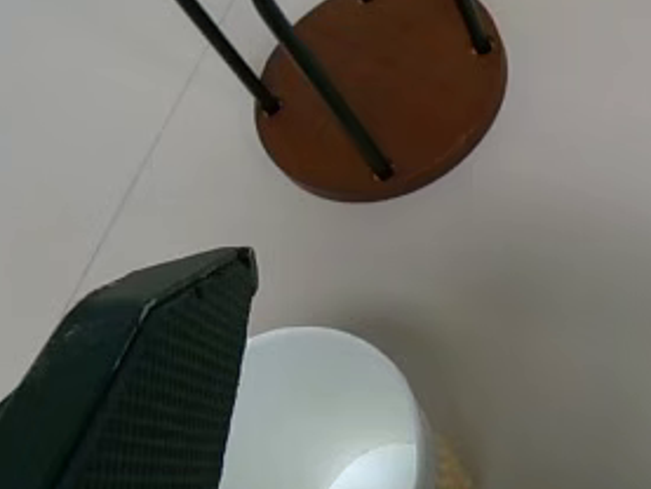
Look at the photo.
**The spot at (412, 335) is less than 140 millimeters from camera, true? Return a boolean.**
false

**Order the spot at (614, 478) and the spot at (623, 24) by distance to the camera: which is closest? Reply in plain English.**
The spot at (614, 478) is in front.

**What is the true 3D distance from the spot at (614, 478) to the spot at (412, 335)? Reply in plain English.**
My estimate is 86 millimeters.

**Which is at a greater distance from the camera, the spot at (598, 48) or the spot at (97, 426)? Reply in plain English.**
It's the spot at (598, 48).

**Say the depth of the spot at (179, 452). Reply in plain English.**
84 millimeters from the camera.

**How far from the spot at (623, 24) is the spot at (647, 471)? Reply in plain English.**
Close to 171 millimeters.

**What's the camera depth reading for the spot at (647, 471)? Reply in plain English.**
Close to 274 millimeters.

